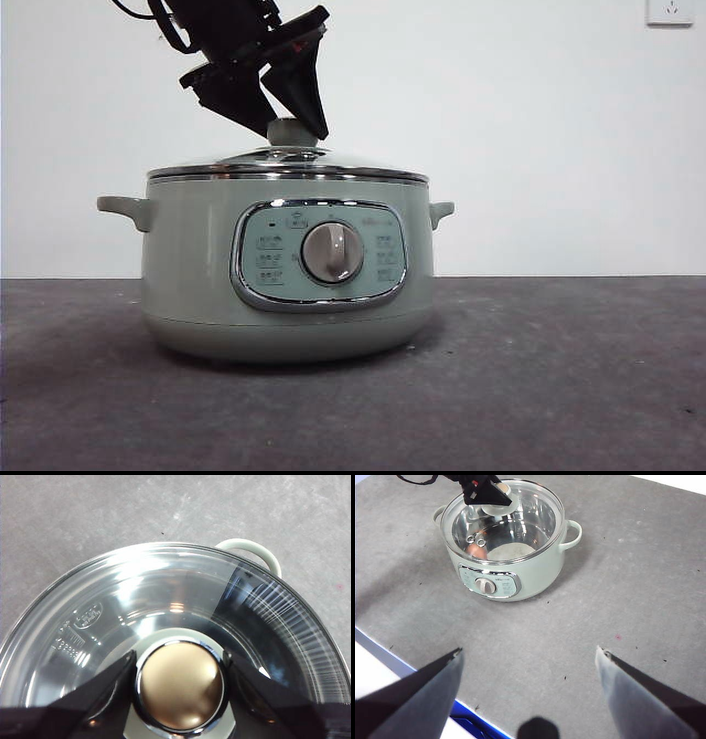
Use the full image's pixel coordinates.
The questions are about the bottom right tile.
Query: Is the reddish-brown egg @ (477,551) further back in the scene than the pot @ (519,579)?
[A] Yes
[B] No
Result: [A]
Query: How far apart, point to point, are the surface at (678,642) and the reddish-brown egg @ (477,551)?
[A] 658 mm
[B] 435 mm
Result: [B]
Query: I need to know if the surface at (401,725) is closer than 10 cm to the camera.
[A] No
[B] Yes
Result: [B]
